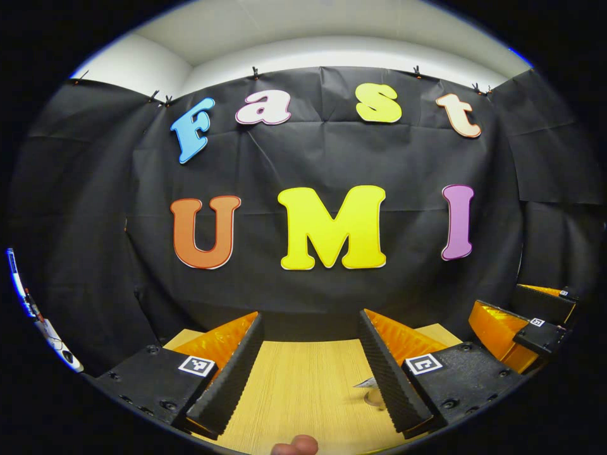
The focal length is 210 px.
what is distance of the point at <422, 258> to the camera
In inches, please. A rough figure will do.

12 inches

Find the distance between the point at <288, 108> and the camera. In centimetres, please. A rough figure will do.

32 centimetres

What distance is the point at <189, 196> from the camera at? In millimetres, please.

344 millimetres

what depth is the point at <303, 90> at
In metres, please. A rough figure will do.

0.32 metres

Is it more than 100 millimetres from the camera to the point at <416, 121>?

yep

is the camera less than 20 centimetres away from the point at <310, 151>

nope

